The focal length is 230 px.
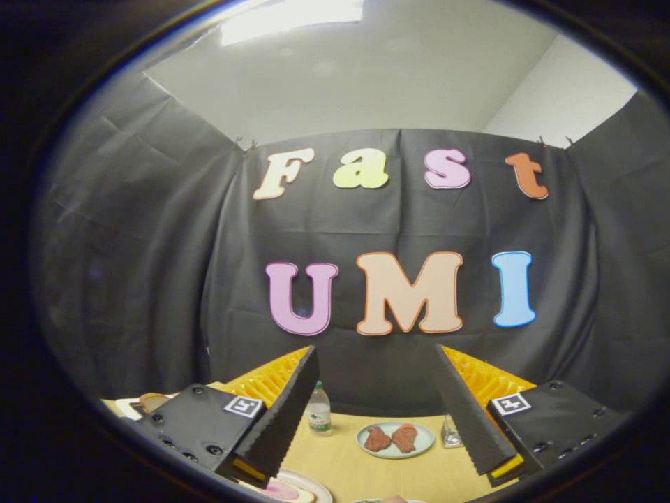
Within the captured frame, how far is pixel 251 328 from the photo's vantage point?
0.812 m

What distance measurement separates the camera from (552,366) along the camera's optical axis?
421 mm

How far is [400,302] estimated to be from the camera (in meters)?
0.668

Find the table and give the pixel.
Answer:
(340,458)

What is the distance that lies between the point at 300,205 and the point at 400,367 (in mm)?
771

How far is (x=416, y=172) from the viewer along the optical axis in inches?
30.51

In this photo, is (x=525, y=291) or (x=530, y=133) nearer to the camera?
(x=525, y=291)

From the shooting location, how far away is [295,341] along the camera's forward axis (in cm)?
74.9

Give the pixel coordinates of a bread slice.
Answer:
(292,494)

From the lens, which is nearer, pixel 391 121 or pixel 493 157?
pixel 493 157

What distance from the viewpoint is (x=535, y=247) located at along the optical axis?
1.858 ft

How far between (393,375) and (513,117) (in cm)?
212.8

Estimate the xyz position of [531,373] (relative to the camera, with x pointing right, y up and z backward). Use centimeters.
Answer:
(63.9, -48.5, -44.7)

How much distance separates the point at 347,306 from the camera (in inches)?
28.56

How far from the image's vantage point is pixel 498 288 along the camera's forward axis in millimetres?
584

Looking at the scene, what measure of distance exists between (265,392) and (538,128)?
70.75 inches

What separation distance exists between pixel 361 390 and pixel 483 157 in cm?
112.2

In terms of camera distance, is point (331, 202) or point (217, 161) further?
point (217, 161)

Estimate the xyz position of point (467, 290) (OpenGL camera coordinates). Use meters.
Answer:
(0.409, -0.139, -0.615)
